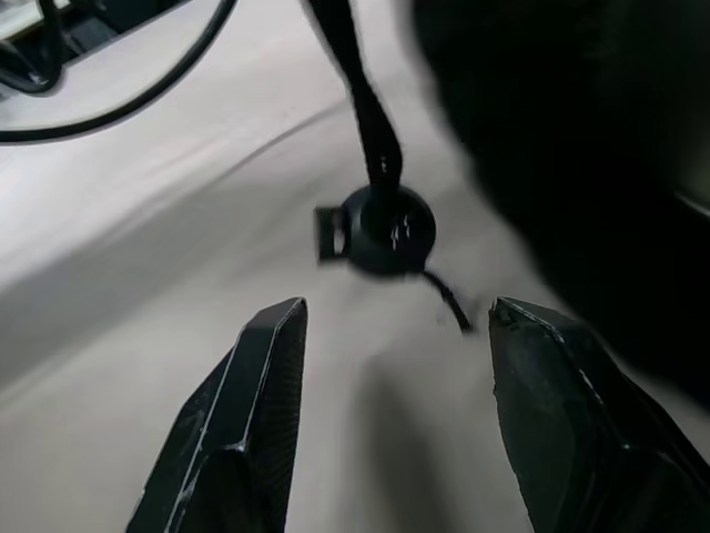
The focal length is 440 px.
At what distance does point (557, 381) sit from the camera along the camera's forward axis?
0.220 feet

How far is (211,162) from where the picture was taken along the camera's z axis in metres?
0.221

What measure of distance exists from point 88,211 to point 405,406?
20.8 centimetres

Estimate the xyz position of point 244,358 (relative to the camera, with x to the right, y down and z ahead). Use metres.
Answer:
(-0.017, 0.015, 0.070)

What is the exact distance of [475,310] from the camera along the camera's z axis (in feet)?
0.361

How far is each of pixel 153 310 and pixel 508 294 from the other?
0.123 metres

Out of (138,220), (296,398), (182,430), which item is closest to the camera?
(182,430)

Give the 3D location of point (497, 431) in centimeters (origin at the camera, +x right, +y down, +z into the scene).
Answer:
(3.2, 3.6, 9.2)

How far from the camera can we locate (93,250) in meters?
0.206

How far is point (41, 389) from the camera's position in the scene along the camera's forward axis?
0.151 meters

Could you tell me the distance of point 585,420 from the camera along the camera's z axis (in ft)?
0.202

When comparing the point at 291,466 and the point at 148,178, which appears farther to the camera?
the point at 148,178

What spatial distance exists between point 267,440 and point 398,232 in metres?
0.054

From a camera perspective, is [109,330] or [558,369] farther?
[109,330]

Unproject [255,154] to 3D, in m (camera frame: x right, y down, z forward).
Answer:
(-0.045, -0.053, 0.212)

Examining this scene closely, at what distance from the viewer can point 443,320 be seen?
0.112 m

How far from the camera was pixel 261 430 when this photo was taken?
0.064m

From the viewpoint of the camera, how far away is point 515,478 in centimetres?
8.4

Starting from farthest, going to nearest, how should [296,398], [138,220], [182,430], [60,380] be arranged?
[138,220]
[60,380]
[296,398]
[182,430]

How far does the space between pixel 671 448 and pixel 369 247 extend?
0.212ft

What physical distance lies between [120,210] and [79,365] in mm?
95

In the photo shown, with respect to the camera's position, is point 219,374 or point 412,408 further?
point 412,408

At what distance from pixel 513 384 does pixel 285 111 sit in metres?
0.186
